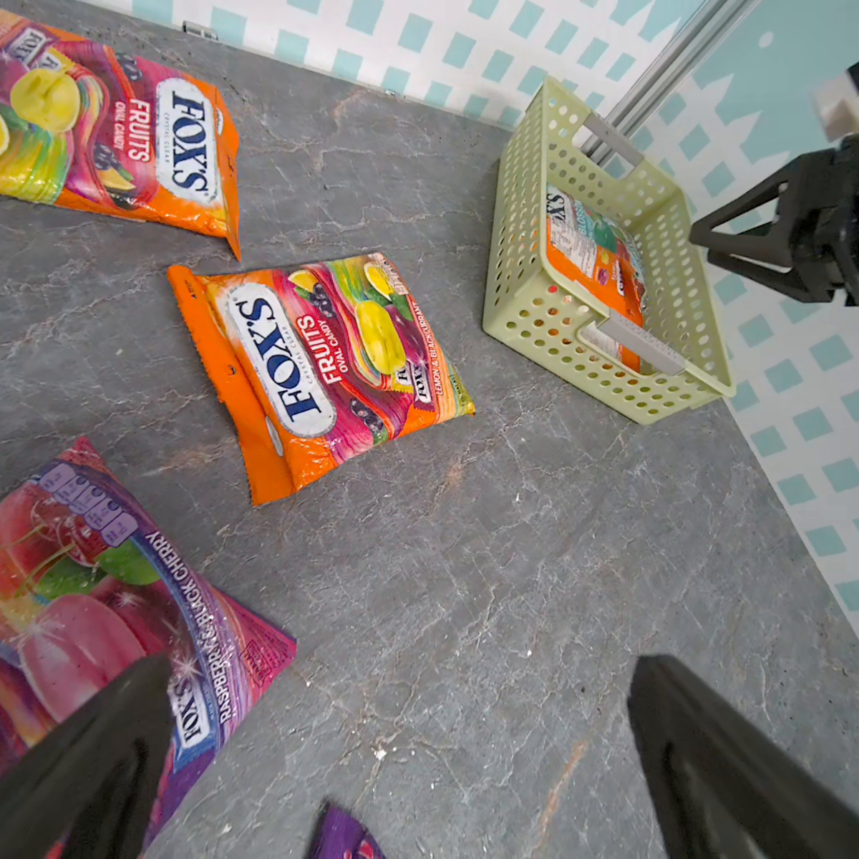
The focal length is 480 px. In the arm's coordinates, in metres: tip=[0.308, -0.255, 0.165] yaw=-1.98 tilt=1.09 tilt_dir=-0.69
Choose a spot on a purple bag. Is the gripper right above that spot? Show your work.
Purple bag: at (0, 631)
Spot straight below the gripper: (242, 712)
Error right in the image ~ -0.088 m
Error up in the image ~ 0.021 m
Image right, in the arm's axes = (cos(yaw), sin(yaw)) = (cos(-1.98), sin(-1.98)) = (-0.398, -0.917)
Image up, in the arm's axes = (-sin(yaw), cos(yaw)) = (0.917, -0.398)
Move = error right * image right + error up * image up = -0.088 * (-0.398, -0.917) + 0.021 * (0.917, -0.398) = (0.054, 0.072) m
Goal = tip + move = (0.308, -0.255) + (0.054, 0.072) = (0.362, -0.183) m
Distance to move = sqrt(0.054**2 + 0.072**2) = 0.090 m
Lined up (within 0.02 m)? 0.090 >= 0.02, so no
